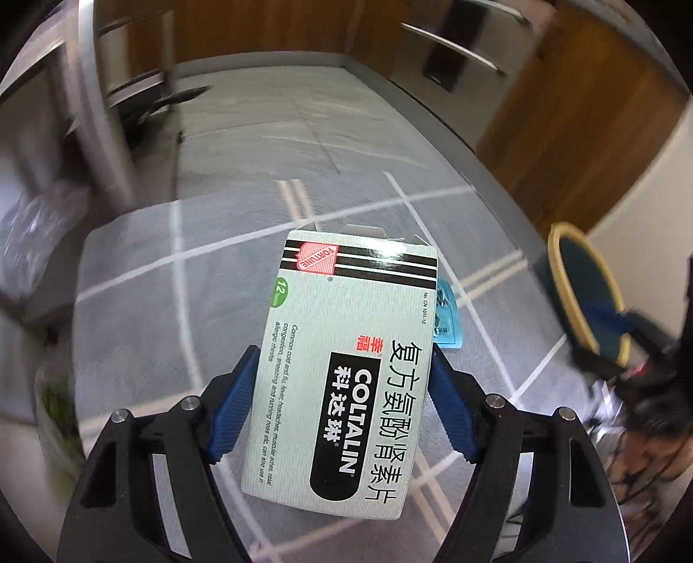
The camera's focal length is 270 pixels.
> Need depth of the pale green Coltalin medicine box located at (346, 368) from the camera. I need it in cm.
9.6
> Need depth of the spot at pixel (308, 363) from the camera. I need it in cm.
9.8
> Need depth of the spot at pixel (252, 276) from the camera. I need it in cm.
20.7
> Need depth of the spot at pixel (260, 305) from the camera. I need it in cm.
19.7
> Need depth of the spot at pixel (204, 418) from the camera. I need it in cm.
6.6
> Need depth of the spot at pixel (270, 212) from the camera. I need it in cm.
24.2
